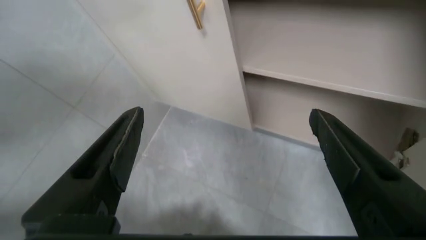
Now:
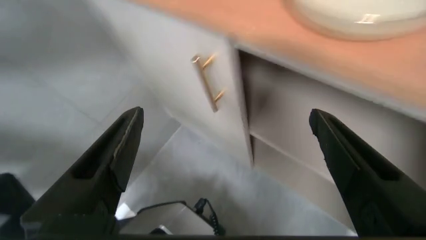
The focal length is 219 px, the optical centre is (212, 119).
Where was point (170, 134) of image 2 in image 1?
[159, 121]
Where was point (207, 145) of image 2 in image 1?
[200, 123]
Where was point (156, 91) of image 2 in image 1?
[135, 62]
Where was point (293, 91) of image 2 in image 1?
[281, 21]
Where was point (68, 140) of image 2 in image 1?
[42, 125]
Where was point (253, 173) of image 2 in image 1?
[254, 139]
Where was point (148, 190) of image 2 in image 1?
[145, 183]
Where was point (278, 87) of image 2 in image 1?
[264, 21]
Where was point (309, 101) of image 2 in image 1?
[299, 26]
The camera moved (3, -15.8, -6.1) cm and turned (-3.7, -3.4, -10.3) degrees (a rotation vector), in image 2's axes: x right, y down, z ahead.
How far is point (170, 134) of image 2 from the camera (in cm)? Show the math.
Match in image 1: (159, 121)
Lens distortion: small
Corrected for the turn = (159, 121) rotated by (3.7, 3.4, 10.3) degrees = (174, 99)
Parallax in y = 99 - 134 = -35 px
Pixels from centre = 99 - 119 = -20 px
Depth = (focal length * move down - pixels from centre * move ahead) / parallax = (219 * (-15.8) - (-20) * (-6.1)) / (-35) = (-3460.2 - 122) / (-35) = -3582.2 / (-35) = 102.3 cm
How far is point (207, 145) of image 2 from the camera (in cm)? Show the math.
Match in image 1: (200, 123)
Lens distortion: small
Corrected for the turn = (200, 123) rotated by (3.7, 3.4, 10.3) degrees = (214, 108)
Parallax in y = 108 - 145 = -37 px
Pixels from centre = 108 - 119 = -11 px
Depth = (focal length * move down - pixels from centre * move ahead) / parallax = (219 * (-15.8) - (-11) * (-6.1)) / (-37) = (-3460.2 - 67.1) / (-37) = -3527.3 / (-37) = 95.3 cm
